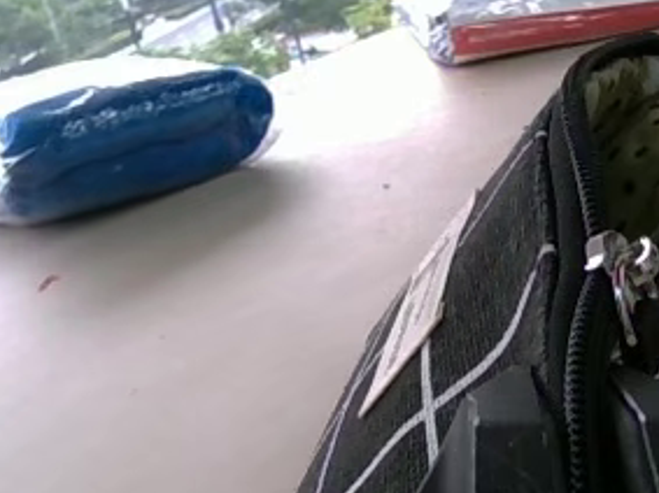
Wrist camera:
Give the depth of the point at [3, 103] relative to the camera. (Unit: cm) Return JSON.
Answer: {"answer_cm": 47.8}
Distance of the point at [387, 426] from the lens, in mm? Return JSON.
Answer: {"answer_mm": 142}
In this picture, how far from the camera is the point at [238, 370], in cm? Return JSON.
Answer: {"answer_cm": 30.6}
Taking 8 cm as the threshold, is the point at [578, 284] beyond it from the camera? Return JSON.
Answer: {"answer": true}
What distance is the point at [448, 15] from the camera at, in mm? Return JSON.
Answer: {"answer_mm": 604}
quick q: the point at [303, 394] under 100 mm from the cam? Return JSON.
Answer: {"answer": false}
